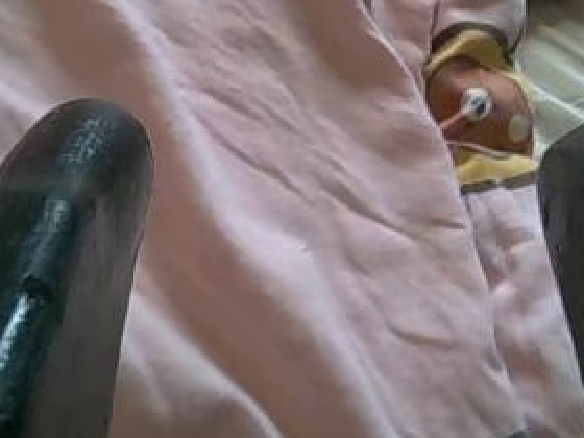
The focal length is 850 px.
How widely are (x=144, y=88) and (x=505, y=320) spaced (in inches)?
4.69

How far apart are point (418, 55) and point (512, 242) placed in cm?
7.6

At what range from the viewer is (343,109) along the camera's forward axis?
0.865ft

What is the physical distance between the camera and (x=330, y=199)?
247mm

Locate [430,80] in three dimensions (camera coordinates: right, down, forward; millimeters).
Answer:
(48, -48, 290)

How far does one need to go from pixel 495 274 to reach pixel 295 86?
82mm

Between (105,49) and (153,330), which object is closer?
(153,330)

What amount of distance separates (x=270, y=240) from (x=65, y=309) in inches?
6.21

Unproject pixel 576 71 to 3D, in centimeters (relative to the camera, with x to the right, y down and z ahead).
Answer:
(12.1, -6.3, 35.3)

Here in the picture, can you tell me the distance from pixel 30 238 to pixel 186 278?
13.9 cm

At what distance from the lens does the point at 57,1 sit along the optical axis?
0.226 meters

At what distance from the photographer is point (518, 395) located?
22.8 centimetres

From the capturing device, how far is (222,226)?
0.714 ft

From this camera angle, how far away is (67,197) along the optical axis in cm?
7.8

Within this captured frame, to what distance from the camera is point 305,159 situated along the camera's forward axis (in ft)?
0.818

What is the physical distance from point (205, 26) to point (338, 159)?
5.8 cm

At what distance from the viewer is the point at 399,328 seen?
0.231 metres

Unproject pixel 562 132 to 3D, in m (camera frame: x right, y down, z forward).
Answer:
(0.105, -0.034, 0.327)

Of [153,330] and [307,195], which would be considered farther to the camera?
[307,195]

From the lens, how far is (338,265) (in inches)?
9.28
